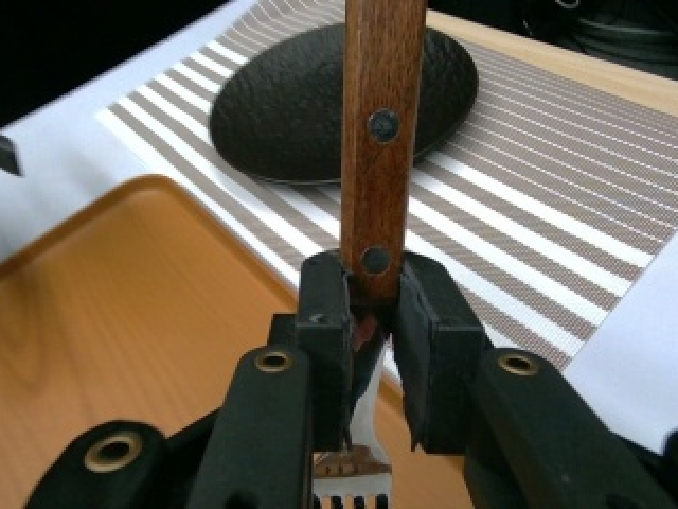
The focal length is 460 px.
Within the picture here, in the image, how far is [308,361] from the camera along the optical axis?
0.227ft

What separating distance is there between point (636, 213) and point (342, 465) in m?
0.25

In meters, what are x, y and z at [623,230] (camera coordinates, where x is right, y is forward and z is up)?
(0.162, 0.266, 0.014)

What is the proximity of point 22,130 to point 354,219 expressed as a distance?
0.50 metres

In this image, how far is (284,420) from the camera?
56 mm

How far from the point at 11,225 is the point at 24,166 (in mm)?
80

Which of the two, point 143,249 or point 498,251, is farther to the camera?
point 143,249

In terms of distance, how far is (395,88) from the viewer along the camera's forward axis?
7.9cm

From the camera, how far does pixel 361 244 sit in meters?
0.09

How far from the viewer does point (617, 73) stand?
0.35m

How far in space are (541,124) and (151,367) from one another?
30.4cm

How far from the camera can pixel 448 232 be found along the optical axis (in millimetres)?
285

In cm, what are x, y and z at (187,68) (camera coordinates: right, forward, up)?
(-15.6, 46.5, 19.0)

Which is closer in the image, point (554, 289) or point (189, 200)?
point (554, 289)

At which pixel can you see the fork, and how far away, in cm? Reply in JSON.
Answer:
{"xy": [382, 136], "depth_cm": 8.1}

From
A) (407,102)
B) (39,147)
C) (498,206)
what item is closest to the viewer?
(407,102)

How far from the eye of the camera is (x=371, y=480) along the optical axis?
98 millimetres

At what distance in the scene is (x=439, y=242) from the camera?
28.2cm
